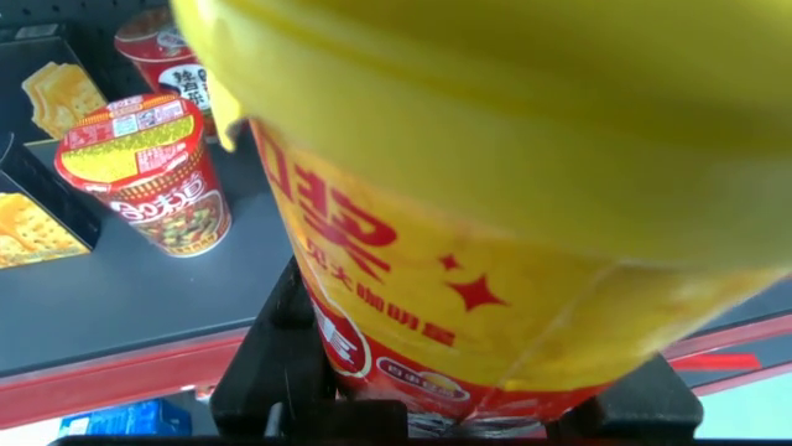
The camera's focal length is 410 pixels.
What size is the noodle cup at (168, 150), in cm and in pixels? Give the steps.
Real size ≈ 8.9 cm
Edge pixels: (122, 217), (198, 109)
Apparent size = √((198 - 122)² + (217 - 109)²) = 132 px
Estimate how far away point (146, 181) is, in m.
0.249
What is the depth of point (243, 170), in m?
0.392
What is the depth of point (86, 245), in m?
0.329
